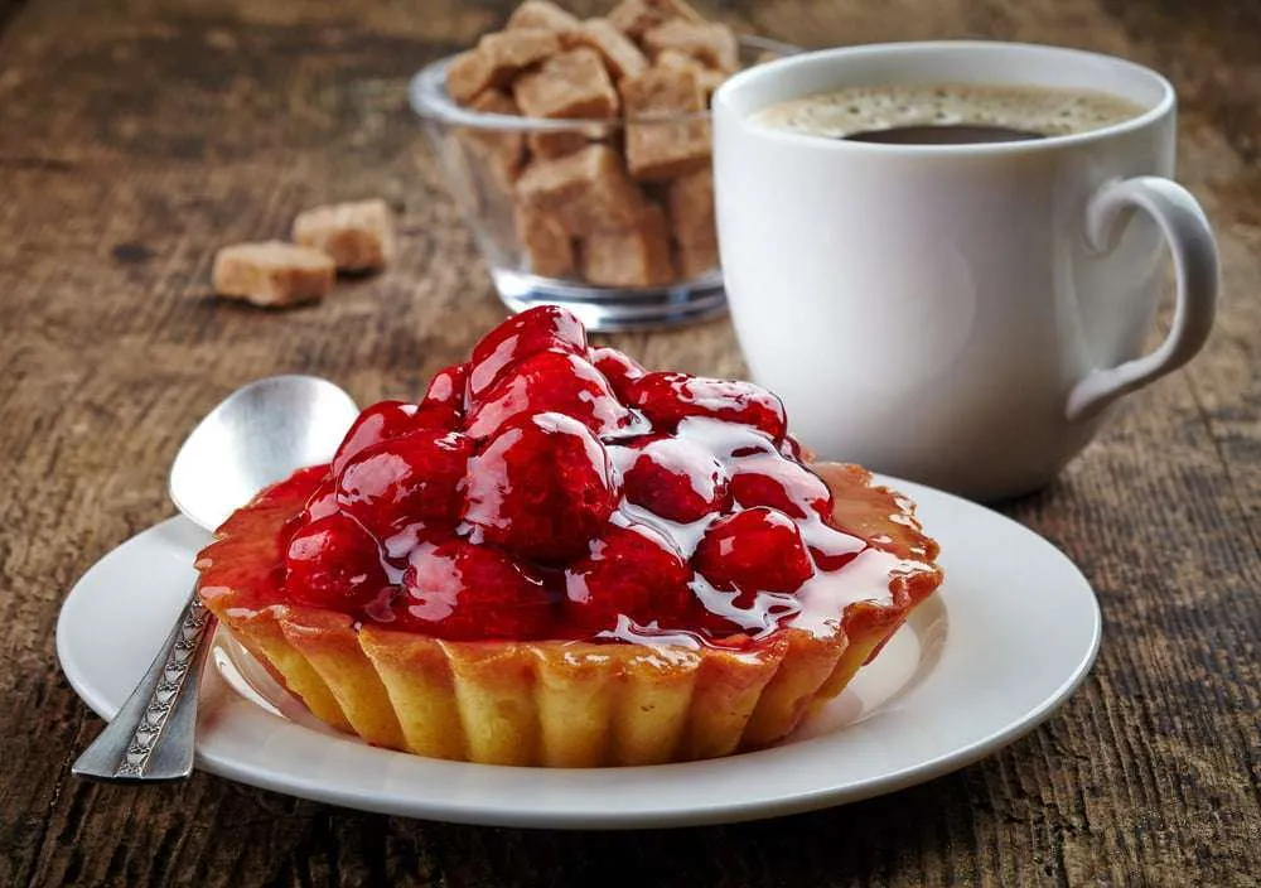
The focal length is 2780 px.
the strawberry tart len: 0.110 m
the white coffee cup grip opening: 0.083 m
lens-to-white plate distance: 0.400 m
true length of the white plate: 0.147 m
